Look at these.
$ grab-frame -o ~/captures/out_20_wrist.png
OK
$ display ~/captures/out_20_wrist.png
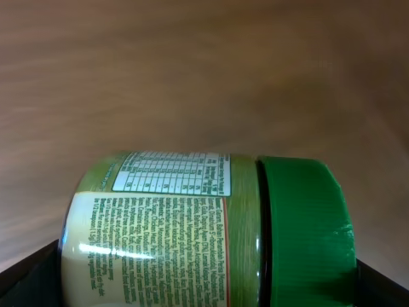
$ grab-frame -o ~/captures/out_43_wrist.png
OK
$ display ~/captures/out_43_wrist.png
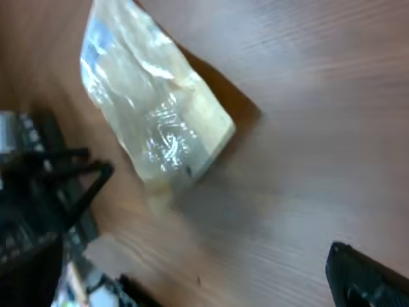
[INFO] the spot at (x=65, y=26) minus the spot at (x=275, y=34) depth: 21.4 cm
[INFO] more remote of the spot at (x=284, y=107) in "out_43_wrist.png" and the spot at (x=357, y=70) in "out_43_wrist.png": the spot at (x=284, y=107) in "out_43_wrist.png"
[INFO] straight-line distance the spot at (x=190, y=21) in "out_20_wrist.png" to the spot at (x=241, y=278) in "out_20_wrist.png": 22.1 cm
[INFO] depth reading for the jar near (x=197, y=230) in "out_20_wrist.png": 7.2 cm
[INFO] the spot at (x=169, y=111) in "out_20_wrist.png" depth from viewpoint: 21.9 cm
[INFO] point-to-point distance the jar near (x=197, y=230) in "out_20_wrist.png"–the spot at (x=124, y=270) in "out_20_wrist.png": 2.1 cm
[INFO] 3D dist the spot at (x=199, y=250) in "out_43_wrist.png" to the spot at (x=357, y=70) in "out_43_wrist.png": 26.5 cm
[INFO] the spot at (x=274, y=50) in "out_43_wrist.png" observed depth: 18.1 cm
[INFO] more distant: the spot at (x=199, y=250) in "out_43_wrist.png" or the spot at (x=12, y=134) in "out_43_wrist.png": the spot at (x=199, y=250) in "out_43_wrist.png"
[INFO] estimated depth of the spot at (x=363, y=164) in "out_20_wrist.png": 26.7 cm
